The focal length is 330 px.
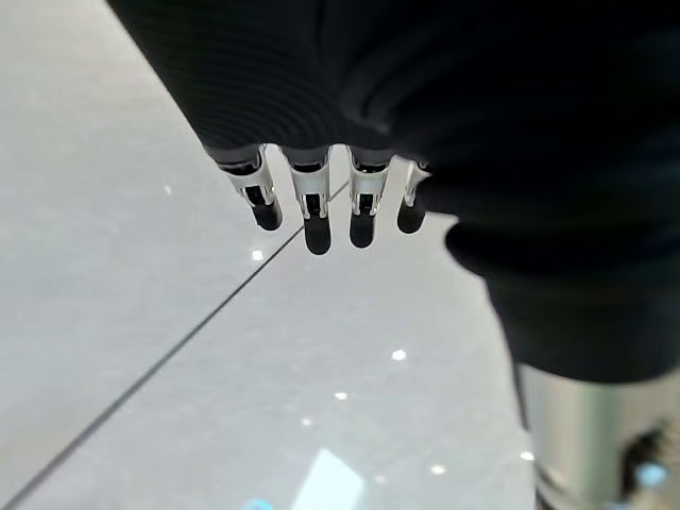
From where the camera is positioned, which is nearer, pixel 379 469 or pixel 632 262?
pixel 632 262

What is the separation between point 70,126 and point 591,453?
2.334 feet

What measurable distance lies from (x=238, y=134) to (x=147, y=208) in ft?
1.659

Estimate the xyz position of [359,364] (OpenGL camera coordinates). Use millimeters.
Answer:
(19, -144, -527)

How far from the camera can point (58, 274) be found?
1.339ft

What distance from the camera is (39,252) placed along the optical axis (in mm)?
413

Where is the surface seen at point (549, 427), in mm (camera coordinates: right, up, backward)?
(47, -36, -78)

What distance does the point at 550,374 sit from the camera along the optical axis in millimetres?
69

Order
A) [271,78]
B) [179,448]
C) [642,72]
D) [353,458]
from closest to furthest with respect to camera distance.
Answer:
[642,72], [271,78], [179,448], [353,458]

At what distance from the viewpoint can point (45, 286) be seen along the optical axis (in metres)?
0.397

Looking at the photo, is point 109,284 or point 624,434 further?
point 109,284

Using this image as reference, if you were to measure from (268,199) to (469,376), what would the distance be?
0.555 m

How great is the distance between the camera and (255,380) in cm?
44.9

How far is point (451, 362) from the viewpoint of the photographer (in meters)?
0.597

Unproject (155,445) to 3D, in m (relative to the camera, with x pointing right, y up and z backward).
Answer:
(-0.212, -0.190, -0.370)

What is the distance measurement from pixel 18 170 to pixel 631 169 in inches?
25.76

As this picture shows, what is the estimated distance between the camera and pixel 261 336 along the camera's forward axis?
483 mm

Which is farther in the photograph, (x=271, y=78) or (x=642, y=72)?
(x=271, y=78)

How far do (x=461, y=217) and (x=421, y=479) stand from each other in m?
0.524

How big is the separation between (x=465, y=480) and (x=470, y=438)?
0.062 metres

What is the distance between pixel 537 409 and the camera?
0.078 m

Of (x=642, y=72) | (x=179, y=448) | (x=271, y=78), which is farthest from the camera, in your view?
(x=179, y=448)

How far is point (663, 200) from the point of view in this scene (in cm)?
4.7
